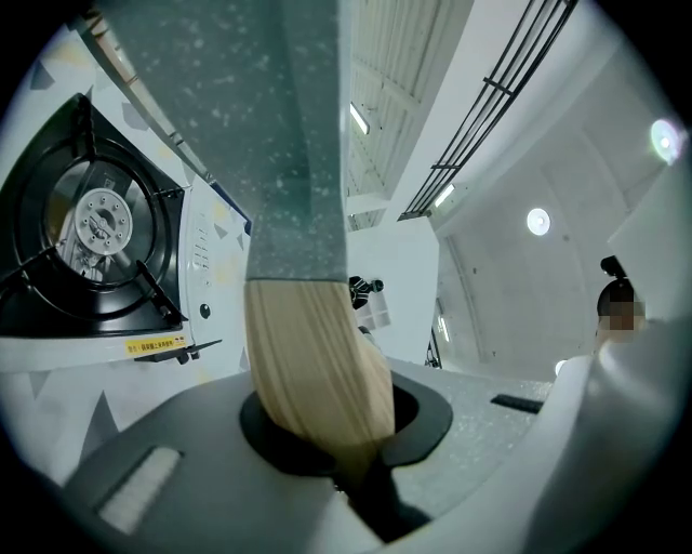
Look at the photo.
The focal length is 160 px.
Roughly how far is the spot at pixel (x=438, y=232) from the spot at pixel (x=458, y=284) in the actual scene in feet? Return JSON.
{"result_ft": 6.8}

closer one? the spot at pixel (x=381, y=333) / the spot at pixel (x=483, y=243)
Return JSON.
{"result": "spot at pixel (x=381, y=333)"}

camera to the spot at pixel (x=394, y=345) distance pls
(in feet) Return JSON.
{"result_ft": 9.7}

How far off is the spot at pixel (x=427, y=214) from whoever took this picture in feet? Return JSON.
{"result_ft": 12.3}

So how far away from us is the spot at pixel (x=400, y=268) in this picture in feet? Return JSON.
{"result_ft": 10.8}

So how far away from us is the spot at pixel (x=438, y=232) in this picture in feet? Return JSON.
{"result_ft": 16.4}

